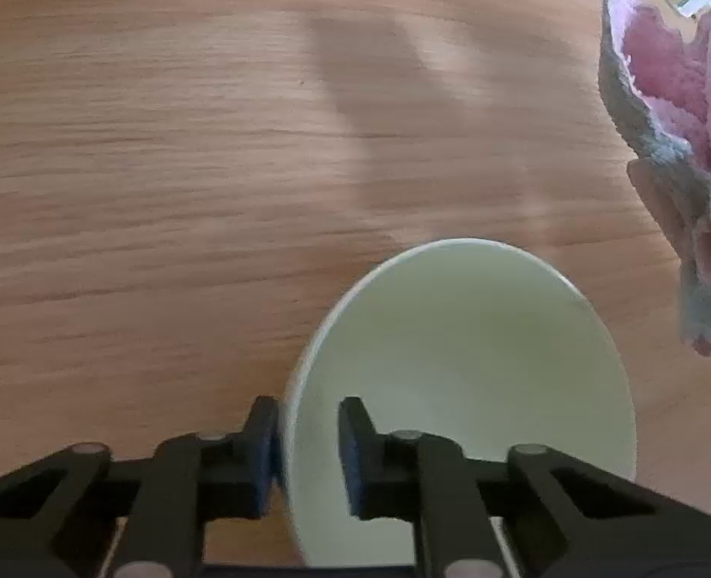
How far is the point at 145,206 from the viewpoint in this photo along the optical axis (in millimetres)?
194

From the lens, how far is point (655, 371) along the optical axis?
0.28 metres

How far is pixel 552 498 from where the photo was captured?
7.6 centimetres

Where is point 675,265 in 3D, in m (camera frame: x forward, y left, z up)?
(0.311, -0.200, 0.013)

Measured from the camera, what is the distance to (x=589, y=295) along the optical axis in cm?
27.1

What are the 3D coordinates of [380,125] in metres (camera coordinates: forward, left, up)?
(0.245, -0.012, 0.073)

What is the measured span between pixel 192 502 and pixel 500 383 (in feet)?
0.41

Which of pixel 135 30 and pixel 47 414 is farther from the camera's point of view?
pixel 135 30

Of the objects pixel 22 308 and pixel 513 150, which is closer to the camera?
pixel 22 308

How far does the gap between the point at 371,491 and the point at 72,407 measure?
0.12m

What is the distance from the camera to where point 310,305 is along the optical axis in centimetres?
21.0

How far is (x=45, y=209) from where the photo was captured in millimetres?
178

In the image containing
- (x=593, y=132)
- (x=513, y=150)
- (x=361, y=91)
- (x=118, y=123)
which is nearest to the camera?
(x=118, y=123)

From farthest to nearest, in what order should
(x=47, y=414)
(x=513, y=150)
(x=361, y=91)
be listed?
(x=513, y=150)
(x=361, y=91)
(x=47, y=414)

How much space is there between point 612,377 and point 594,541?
110mm

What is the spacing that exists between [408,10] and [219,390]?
0.21 metres

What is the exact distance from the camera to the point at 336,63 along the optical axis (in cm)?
24.5

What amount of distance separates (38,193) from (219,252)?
0.07 metres

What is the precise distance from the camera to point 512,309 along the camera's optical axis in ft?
0.56

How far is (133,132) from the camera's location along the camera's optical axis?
19.8cm

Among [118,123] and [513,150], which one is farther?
[513,150]

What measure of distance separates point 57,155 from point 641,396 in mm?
296

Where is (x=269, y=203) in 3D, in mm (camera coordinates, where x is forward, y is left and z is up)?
(214, 33, 33)
